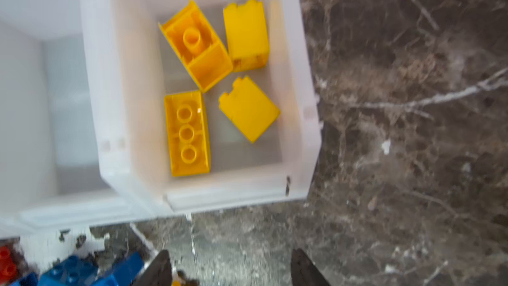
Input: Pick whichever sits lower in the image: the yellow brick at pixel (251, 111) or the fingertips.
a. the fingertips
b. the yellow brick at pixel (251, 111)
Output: a.
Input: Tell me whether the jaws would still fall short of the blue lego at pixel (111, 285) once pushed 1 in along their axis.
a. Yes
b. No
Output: a.
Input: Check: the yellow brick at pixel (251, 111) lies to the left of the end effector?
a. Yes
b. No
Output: b.
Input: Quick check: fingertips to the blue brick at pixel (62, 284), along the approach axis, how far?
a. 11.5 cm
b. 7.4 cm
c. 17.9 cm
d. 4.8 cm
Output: d.
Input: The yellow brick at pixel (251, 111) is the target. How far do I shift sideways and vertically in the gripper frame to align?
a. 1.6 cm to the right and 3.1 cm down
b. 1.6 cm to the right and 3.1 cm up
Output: b.
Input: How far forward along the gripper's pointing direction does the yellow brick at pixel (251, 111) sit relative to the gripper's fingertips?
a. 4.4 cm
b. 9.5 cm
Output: b.
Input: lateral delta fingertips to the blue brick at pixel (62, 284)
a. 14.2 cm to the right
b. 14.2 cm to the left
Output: b.
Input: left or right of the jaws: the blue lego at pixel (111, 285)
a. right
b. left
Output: b.
